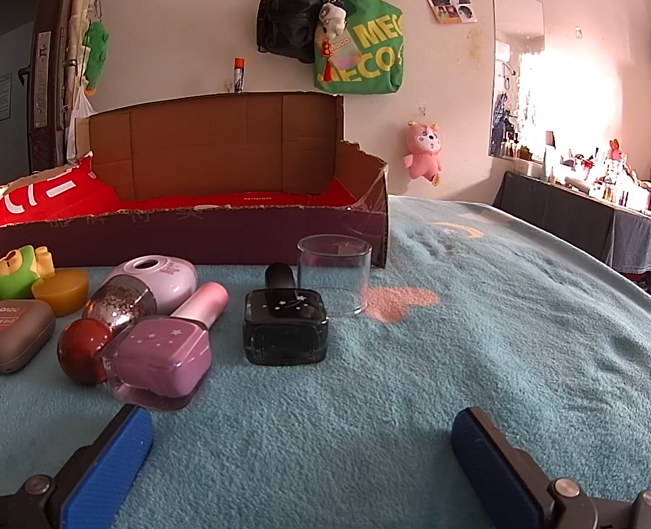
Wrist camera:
Question: Need the camera-distance difference: the spot at pixel [282, 382] minus the spot at pixel [78, 456]. [cm] Round it. Don't use digits.
Answer: six centimetres

Question: Find the difference in distance from the camera, the spot at pixel [386, 341] versus the spot at pixel [149, 386]. [cm] Round it. Don't use digits.
Answer: five centimetres

Question: How much distance separates the camera from the spot at pixel [325, 168]? [cm] Round it. Don't use digits.
Answer: forty-six centimetres

Question: From the camera, how far is the spot at pixel [111, 231]? [cm] Round it. Don't use digits.
Answer: twenty-one centimetres

Question: How far back from the lens is the spot at pixel [46, 148]? [cm] Round it. Don't use digits.
Answer: fifty-nine centimetres

